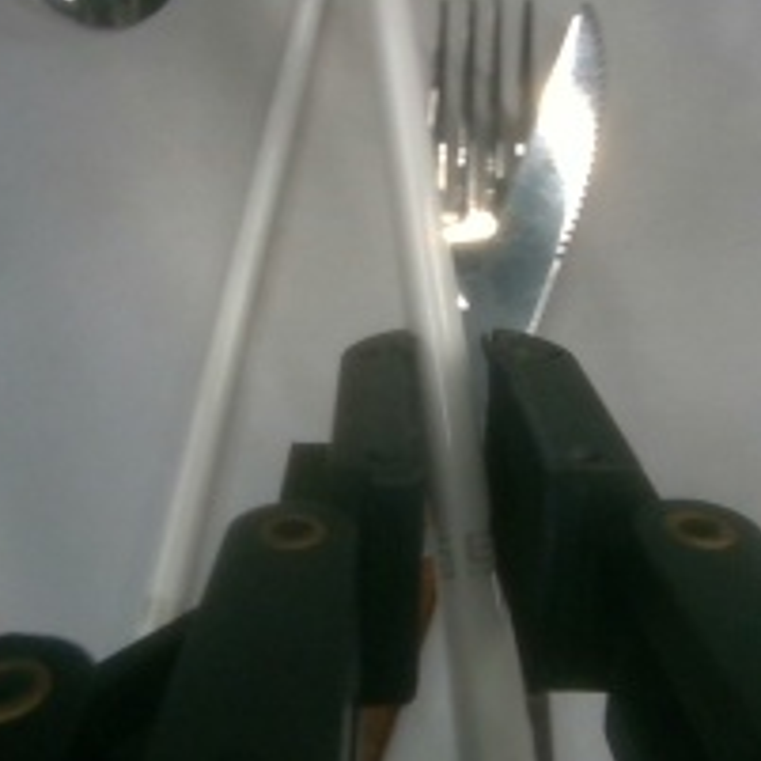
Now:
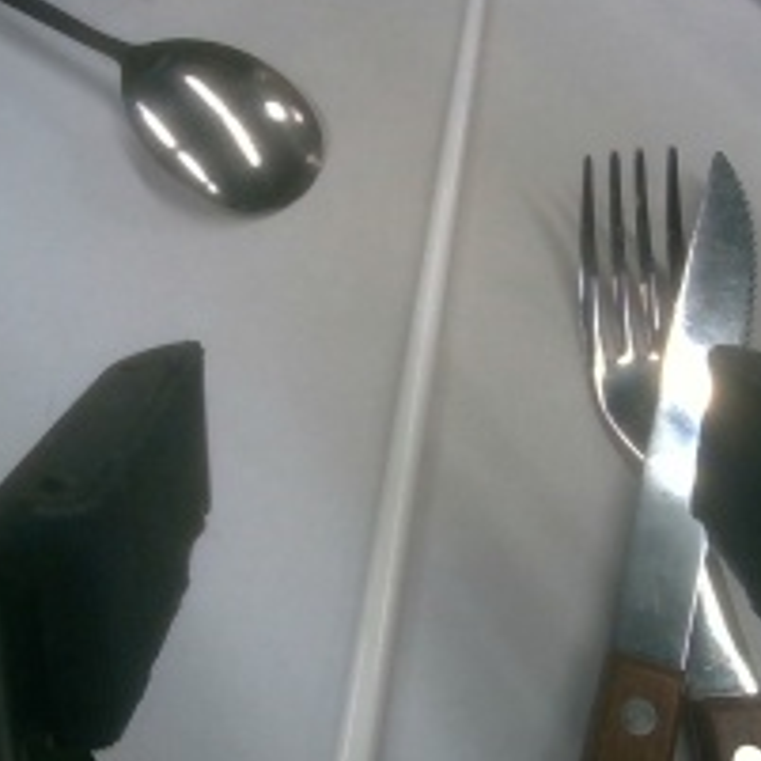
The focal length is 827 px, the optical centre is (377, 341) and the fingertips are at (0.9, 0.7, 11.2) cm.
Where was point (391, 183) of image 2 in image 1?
[254, 5]
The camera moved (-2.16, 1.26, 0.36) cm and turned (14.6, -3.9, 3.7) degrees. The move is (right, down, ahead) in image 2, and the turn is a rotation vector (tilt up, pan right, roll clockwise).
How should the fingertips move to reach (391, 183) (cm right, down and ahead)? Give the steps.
Same point in image 1: (254, 5)
Lens distortion: small
Without the rotation = (254, 5) rotated by (-14.6, 3.9, -3.7) degrees = (304, 240)
Shift in x = 304 - 391 = -87 px
Pixels from centre = 304 - 377 = -73 px
Depth = (focal length * move right - pixels from centre * move ahead) / shift = (827 * (-2.16) - (-73) * 0.36) / (-87) = (-1786.32 - (-26.28)) / (-87) = -1760.04 / (-87) = 20.2 cm
Right of the camera = (x - centre x) * depth / focal length = (391 - 377) * 20.2 / 827 = 0.3 cm
Down from the camera = (y - centre y) * depth / focal length = (183 - 341) * 20.2 / 827 = -3.9 cm
Offset = (right, down, depth) - fingertips = (0.3, -3.9, 20.2) - (0.9, 0.7, 11.2) = (-0.6, -4.6, 9.0) cm
Would closing now pinch that exact spot? no
